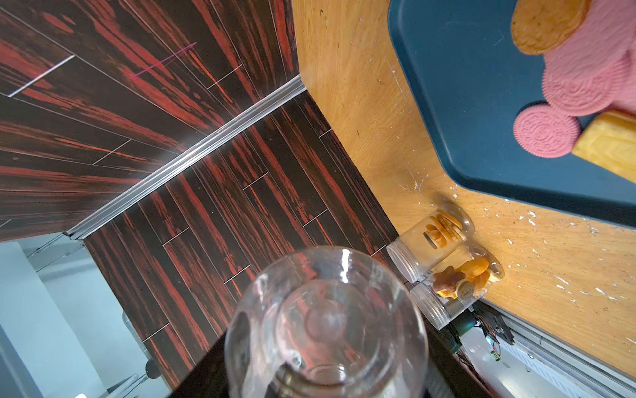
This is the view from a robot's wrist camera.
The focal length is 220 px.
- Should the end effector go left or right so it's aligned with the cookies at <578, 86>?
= right
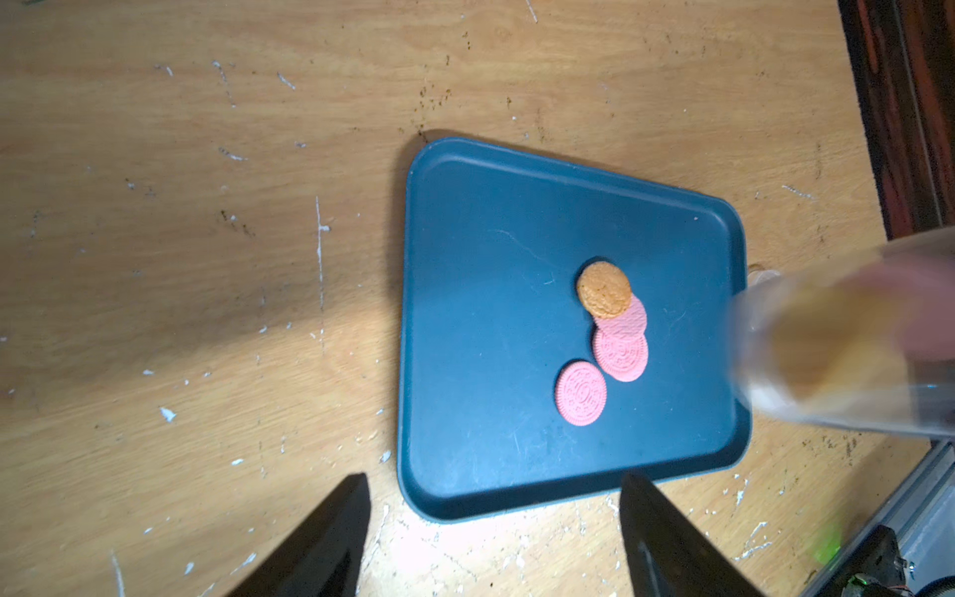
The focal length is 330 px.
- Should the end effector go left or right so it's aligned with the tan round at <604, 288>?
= right
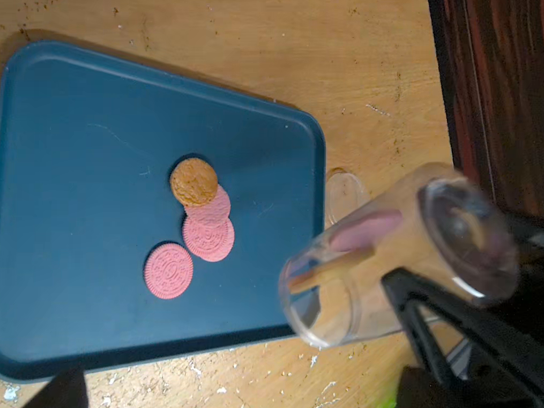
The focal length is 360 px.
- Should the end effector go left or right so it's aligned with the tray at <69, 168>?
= left
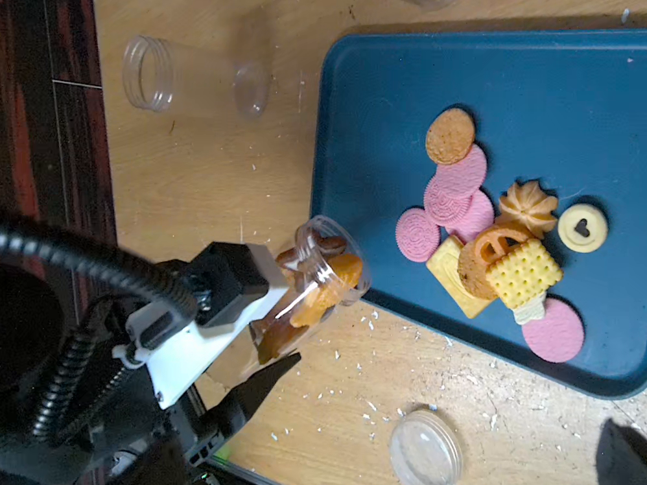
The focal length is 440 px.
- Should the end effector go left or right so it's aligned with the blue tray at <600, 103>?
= right
